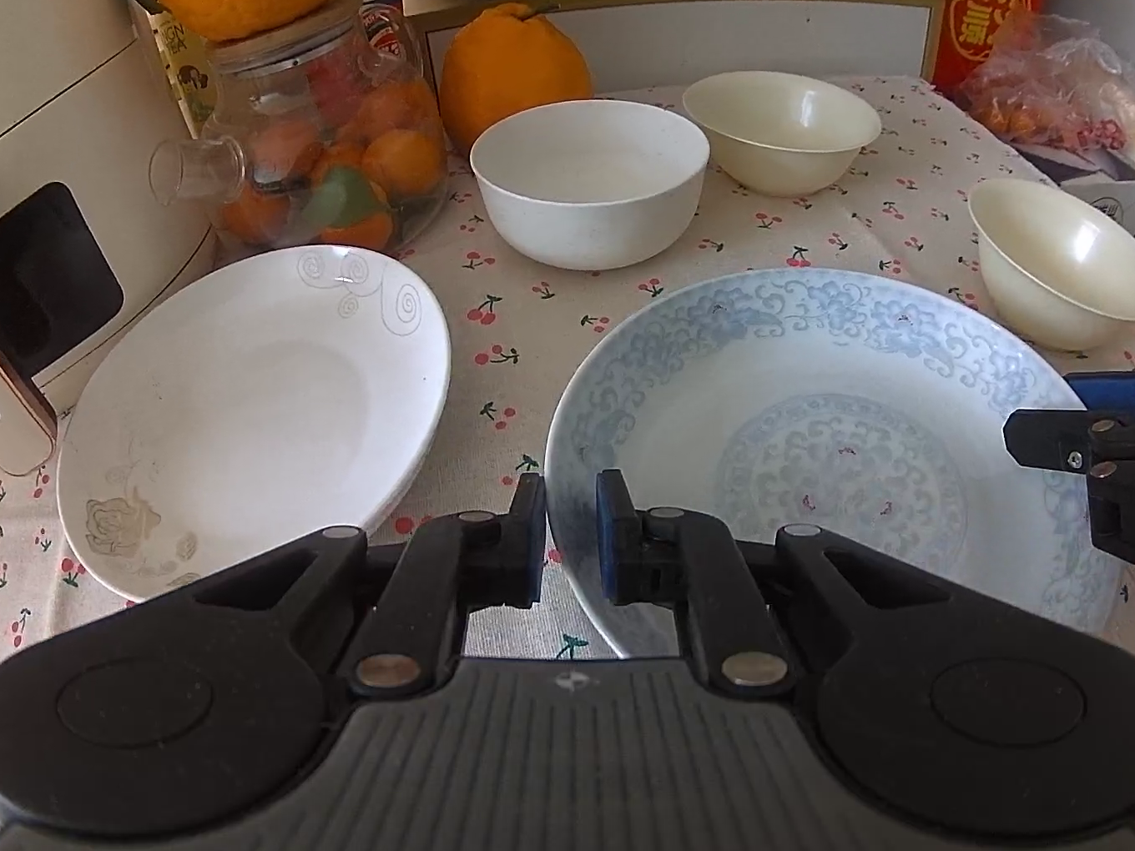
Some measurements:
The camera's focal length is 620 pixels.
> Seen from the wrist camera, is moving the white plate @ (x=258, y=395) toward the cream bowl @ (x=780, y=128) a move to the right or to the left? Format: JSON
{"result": "right"}
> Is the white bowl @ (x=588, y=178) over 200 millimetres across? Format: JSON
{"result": false}
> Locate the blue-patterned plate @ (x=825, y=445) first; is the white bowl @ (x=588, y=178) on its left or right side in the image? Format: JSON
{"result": "left"}
